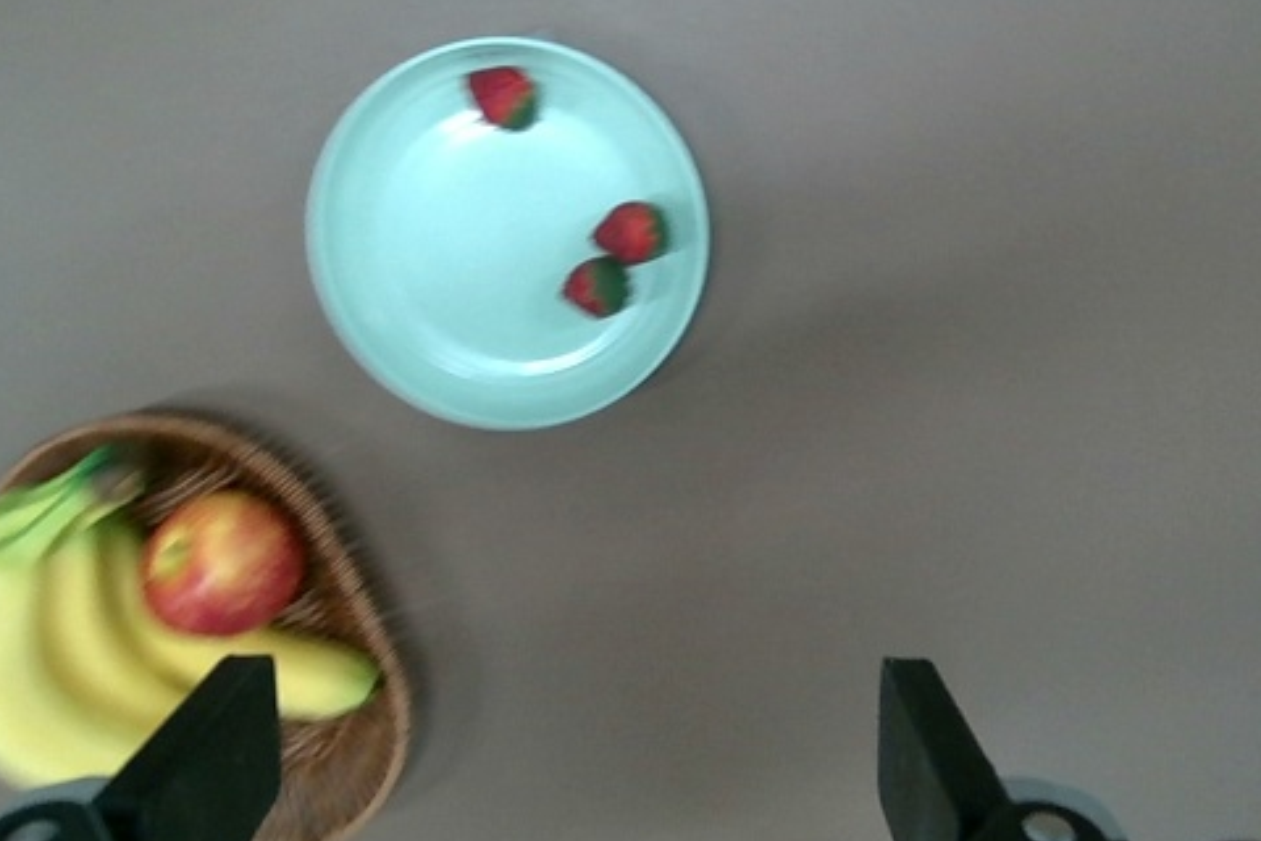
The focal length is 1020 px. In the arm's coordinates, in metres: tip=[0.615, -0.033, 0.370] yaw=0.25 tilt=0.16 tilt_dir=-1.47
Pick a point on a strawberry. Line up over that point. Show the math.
Strawberry: pixel (629, 232)
Spot straight below the gripper: (641, 248)
Error right in the image: about -0.006 m
Error up in the image: about 0.008 m
Image right, in the arm's axes = (cos(yaw), sin(yaw)) = (cos(0.25), sin(0.25)) = (0.969, 0.247)
Image up, in the arm's axes = (-sin(yaw), cos(yaw)) = (-0.247, 0.969)
Move = error right * image right + error up * image up = -0.006 * (0.969, 0.247) + 0.008 * (-0.247, 0.969) = (-0.008, 0.006) m
New position = tip + move = (0.615, -0.033) + (-0.008, 0.006) = (0.607, -0.027) m
Distance to move = sqrt((-0.008)^2 + 0.006^2) = 0.010 m
Lined up before the move (within 0.02 m)? 0.010 < 0.02, so yes
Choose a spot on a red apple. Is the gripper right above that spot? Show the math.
Red apple: pixel (227, 558)
Spot straight below the gripper: (641, 248)
Error right in the image: about -0.212 m
Error up in the image: about -0.149 m
Image right, in the arm's axes = (cos(yaw), sin(yaw)) = (cos(0.25), sin(0.25)) = (0.969, 0.247)
Image up, in the arm's axes = (-sin(yaw), cos(yaw)) = (-0.247, 0.969)
Move = error right * image right + error up * image up = -0.212 * (0.969, 0.247) + (-0.149) * (-0.247, 0.969) = (-0.169, -0.197) m
New position = tip + move = (0.615, -0.033) + (-0.169, -0.197) = (0.446, -0.230) m
Distance to move = sqrt((-0.169)^2 + (-0.197)^2) = 0.260 m
Lined up (within 0.02 m)? 0.260 >= 0.02, so no
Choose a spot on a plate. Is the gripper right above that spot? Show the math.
Plate: pixel (447, 224)
Spot straight below the gripper: (641, 248)
Error right in the image: about -0.101 m
Error up in the image: about 0.009 m
Image right, in the arm's axes = (cos(yaw), sin(yaw)) = (cos(0.25), sin(0.25)) = (0.969, 0.247)
Image up, in the arm's axes = (-sin(yaw), cos(yaw)) = (-0.247, 0.969)
Move = error right * image right + error up * image up = -0.101 * (0.969, 0.247) + 0.009 * (-0.247, 0.969) = (-0.100, -0.016) m
New position = tip + move = (0.615, -0.033) + (-0.100, -0.016) = (0.515, -0.049) m
Distance to move = sqrt((-0.100)^2 + (-0.016)^2) = 0.101 m
Lined up (within 0.02 m)? 0.101 >= 0.02, so no
